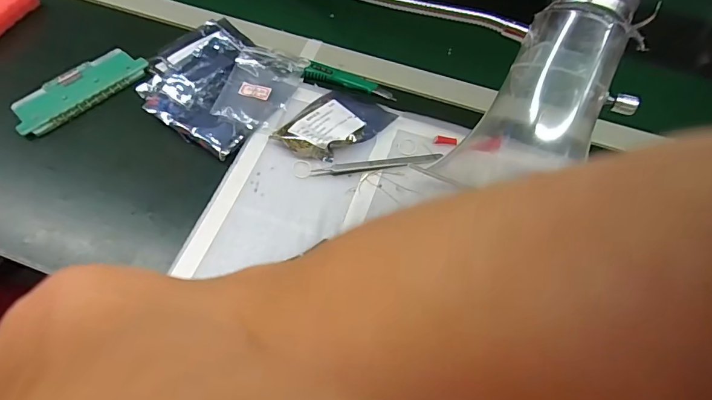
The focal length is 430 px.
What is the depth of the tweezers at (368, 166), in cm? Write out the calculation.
Edges: (309, 172), (442, 156)
Physical size parallel to the image plane: about 14.5 cm
Size in pixels = sqrt((442 - 309)^2 + (172 - 156)^2) = 134 px
Distance from the camera = focal length * physical size / size in pixels = 430 * 14.5 / 134 = 46.5 cm
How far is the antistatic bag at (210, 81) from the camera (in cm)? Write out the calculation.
Edges: (163, 48), (271, 116)
Physical size parallel to the image plane: about 15.1 cm
Size in pixels = sqrt((271 - 163)^2 + (116 - 48)^2) = 128 px
Distance from the camera = focal length * physical size / size in pixels = 430 * 15.1 / 128 = 50.7 cm
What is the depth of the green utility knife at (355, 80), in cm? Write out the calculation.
Edges: (302, 75), (395, 98)
Physical size parallel to the image plane: about 11.8 cm
Size in pixels = sqrt((395 - 302)^2 + (98 - 75)^2) = 96 px
Distance from the camera = focal length * physical size / size in pixels = 430 * 11.8 / 96 = 52.9 cm
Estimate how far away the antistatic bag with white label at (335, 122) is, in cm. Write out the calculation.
Edges: (272, 136), (397, 115)
Physical size parallel to the image plane: about 14.1 cm
Size in pixels = sqrt((397 - 272)^2 + (136 - 115)^2) = 127 px
Distance from the camera = focal length * physical size / size in pixels = 430 * 14.1 / 127 = 47.7 cm
